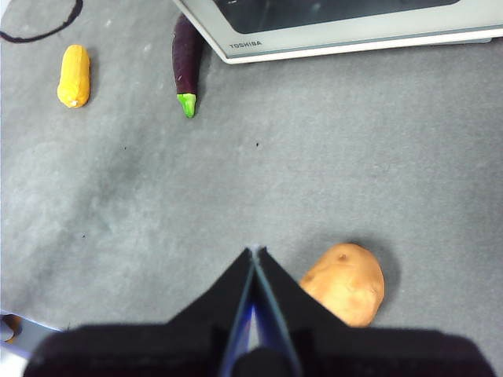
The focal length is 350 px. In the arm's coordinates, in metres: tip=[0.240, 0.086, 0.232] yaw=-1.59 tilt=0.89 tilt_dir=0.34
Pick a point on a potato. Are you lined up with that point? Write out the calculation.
Potato: at (345, 283)
Where the gripper would land, going straight down: (343, 307)
Offset right in the picture ≈ 0.004 m
Offset up in the picture ≈ 0.017 m
Picture right, in the arm's axes = (cos(yaw), sin(yaw)) = (cos(-1.59), sin(-1.59)) = (-0.019, -1.000)
Picture up, in the arm's axes = (-sin(yaw), cos(yaw)) = (1.000, -0.019)
Move = offset right × picture right + offset up × picture up = 0.004 × (-0.019, -1.000) + 0.017 × (1.000, -0.019) = (0.017, -0.004) m
Target = tip + move = (0.240, 0.086) + (0.017, -0.004) = (0.257, 0.082) m
Distance to move = √(0.017² + (-0.004)²) = 0.017 m
Lined up (within 0.02 m)? 0.017 < 0.02, so yes
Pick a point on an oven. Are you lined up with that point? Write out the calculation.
Oven: at (338, 32)
Where the gripper would land, going straight down: (343, 307)
Offset right in the picture ≈ 0.025 m
Offset up in the picture ≈ 0.260 m
Picture right, in the arm's axes = (cos(yaw), sin(yaw)) = (cos(-1.59), sin(-1.59)) = (-0.019, -1.000)
Picture up, in the arm's axes = (-sin(yaw), cos(yaw)) = (1.000, -0.019)
Move = offset right × picture right + offset up × picture up = 0.025 × (-0.019, -1.000) + 0.260 × (1.000, -0.019) = (0.260, -0.030) m
Target = tip + move = (0.240, 0.086) + (0.260, -0.030) = (0.500, 0.056) m
Distance to move = √(0.260² + (-0.030)²) = 0.262 m
Lined up (within 0.02 m)? 0.262 ≥ 0.02, so no
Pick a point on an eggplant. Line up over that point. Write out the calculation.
Eggplant: at (186, 64)
Where the gripper would land, going straight down: (343, 307)
Offset right in the picture ≈ -0.174 m
Offset up in the picture ≈ 0.313 m
Picture right, in the arm's axes = (cos(yaw), sin(yaw)) = (cos(-1.59), sin(-1.59)) = (-0.019, -1.000)
Picture up, in the arm's axes = (-sin(yaw), cos(yaw)) = (1.000, -0.019)
Move = offset right × picture right + offset up × picture up = -0.174 × (-0.019, -1.000) + 0.313 × (1.000, -0.019) = (0.316, 0.168) m
Target = tip + move = (0.240, 0.086) + (0.316, 0.168) = (0.556, 0.254) m
Distance to move = √(0.316² + 0.168²) = 0.358 m
Lined up before moving (within 0.02 m)? 0.358 ≥ 0.02, so no
